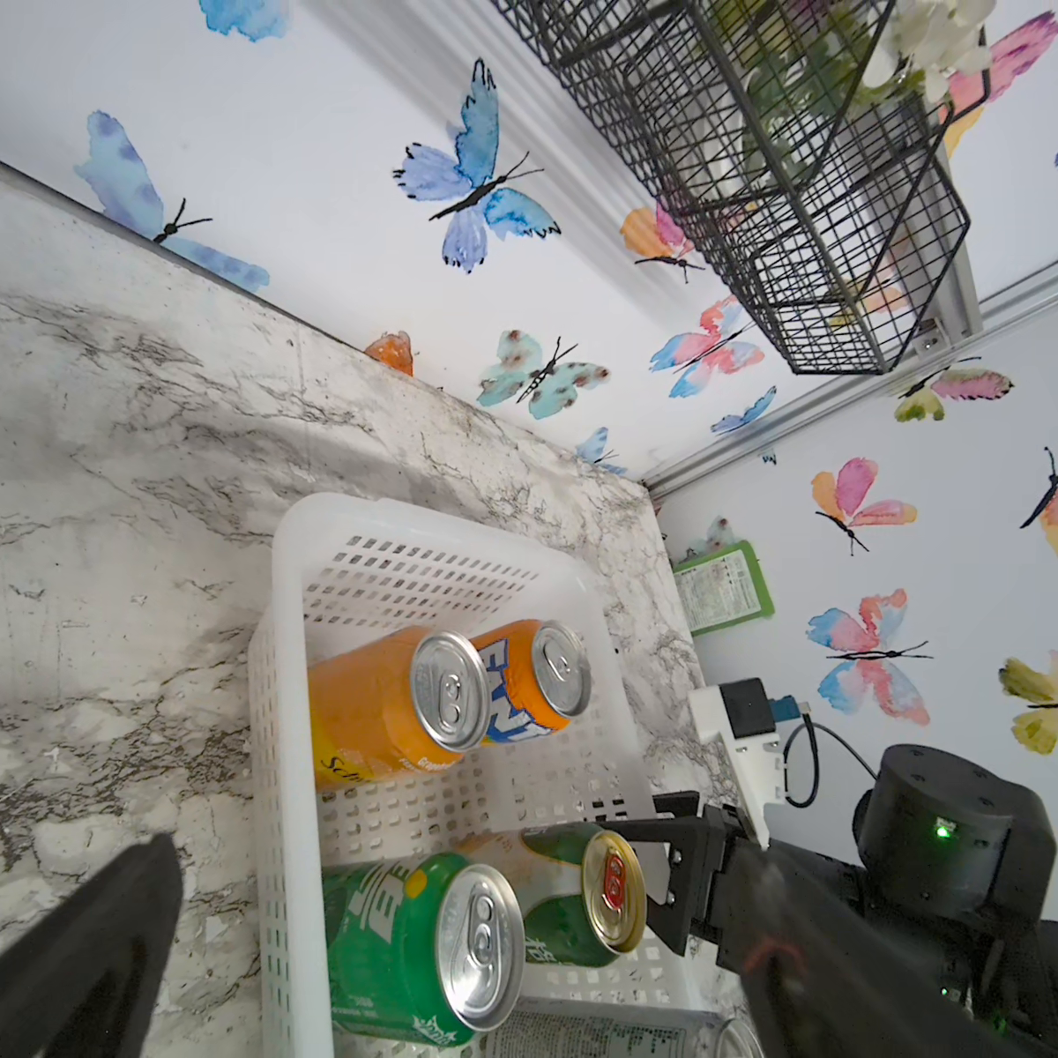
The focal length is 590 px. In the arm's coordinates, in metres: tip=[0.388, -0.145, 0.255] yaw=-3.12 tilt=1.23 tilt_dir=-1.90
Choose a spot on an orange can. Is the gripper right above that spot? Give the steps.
Orange can: at (398, 699)
Where the gripper would land: (35, 940)
Gap right in the image ≈ 0.083 m
Gap up in the image ≈ 0.082 m
Image right, in the arm's axes = (cos(yaw), sin(yaw)) = (cos(-3.12), sin(-3.12)) = (-1.000, -0.022)
Image up, in the arm's axes = (-sin(yaw), cos(yaw)) = (0.022, -1.000)
Move = gap right × image right + gap up × image up = 0.083 × (-1.000, -0.022) + 0.082 × (0.022, -1.000) = (-0.081, -0.084) m
New position = tip + move = (0.388, -0.145) + (-0.081, -0.084) = (0.307, -0.229) m
Length of the move = √((-0.081)² + (-0.084)²) = 0.117 m
Lined up (within 0.02 m)? 0.117 ≥ 0.02, so no
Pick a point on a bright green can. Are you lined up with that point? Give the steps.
Bright green can: at (421, 920)
Where the gripper would land: (35, 940)
Gap right in the image ≈ 0.103 m
Gap up in the image ≈ 0.006 m
Image right, in the arm's axes = (cos(yaw), sin(yaw)) = (cos(-3.12), sin(-3.12)) = (-1.000, -0.022)
Image up, in the arm's axes = (-sin(yaw), cos(yaw)) = (0.022, -1.000)
Move = gap right × image right + gap up × image up = 0.103 × (-1.000, -0.022) + 0.006 × (0.022, -1.000) = (-0.103, -0.008) m
New position = tip + move = (0.388, -0.145) + (-0.103, -0.008) = (0.285, -0.153) m
Length of the move = √((-0.103)² + (-0.008)²) = 0.103 m
Lined up (within 0.02 m)? 0.103 ≥ 0.02, so no
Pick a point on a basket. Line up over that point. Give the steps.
Basket: at (381, 567)
Where the gripper would land: (35, 940)
Gap right in the image ≈ 0.095 m
Gap up in the image ≈ 0.167 m
Image right, in the arm's axes = (cos(yaw), sin(yaw)) = (cos(-3.12), sin(-3.12)) = (-1.000, -0.022)
Image up, in the arm's axes = (-sin(yaw), cos(yaw)) = (0.022, -1.000)
Move = gap right × image right + gap up × image up = 0.095 × (-1.000, -0.022) + 0.167 × (0.022, -1.000) = (-0.091, -0.169) m
New position = tip + move = (0.388, -0.145) + (-0.091, -0.169) = (0.297, -0.314) m
Length of the move = √((-0.091)² + (-0.169)²) = 0.192 m
Lined up before moving (within 0.02 m)? 0.192 ≥ 0.02, so no
